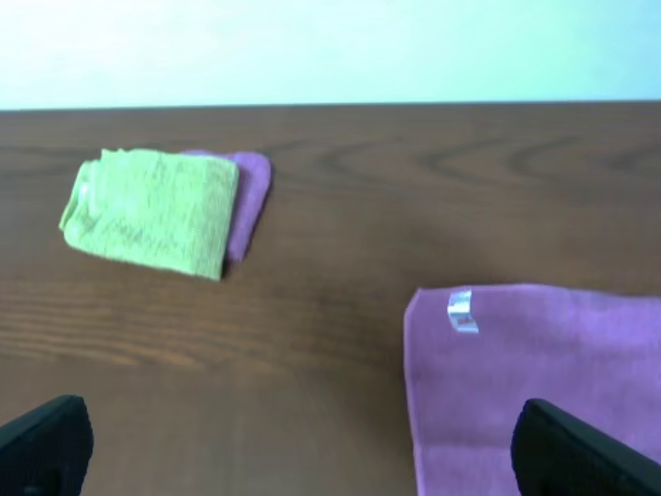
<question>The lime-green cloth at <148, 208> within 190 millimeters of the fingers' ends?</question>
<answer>no</answer>
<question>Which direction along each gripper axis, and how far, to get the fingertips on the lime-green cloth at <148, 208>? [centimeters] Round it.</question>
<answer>Shift 14 centimeters left, 7 centimeters down and 33 centimeters forward.</answer>
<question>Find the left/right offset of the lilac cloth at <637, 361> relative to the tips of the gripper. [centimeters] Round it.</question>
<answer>27 centimeters right, more or less.</answer>
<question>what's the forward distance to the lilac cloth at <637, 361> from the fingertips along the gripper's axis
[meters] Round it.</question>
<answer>Roughly 0.22 meters.</answer>
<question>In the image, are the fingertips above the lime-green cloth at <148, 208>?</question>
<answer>No.</answer>
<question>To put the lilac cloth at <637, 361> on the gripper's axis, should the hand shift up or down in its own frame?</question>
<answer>To aim directly at the lilac cloth at <637, 361>, the end effector must shift, in its own frame, down.</answer>
